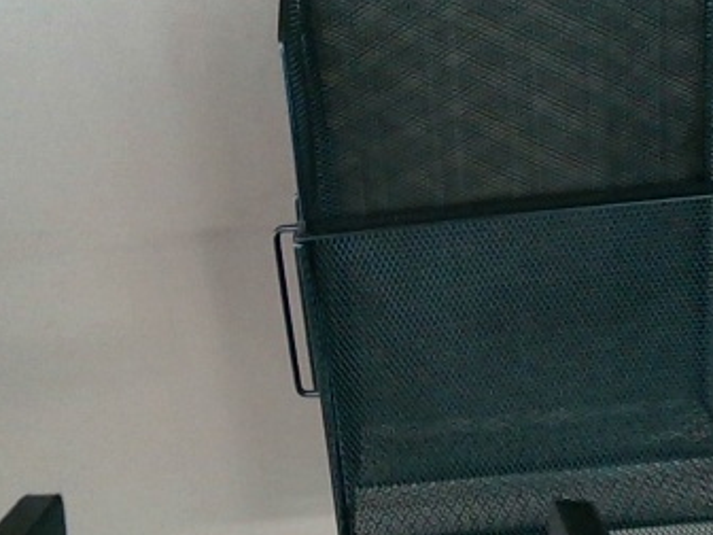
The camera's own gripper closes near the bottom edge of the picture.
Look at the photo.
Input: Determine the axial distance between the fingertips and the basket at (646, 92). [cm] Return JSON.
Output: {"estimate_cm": 35.0}
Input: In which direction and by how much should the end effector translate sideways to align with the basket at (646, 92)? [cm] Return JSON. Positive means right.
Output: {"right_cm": 18.3}
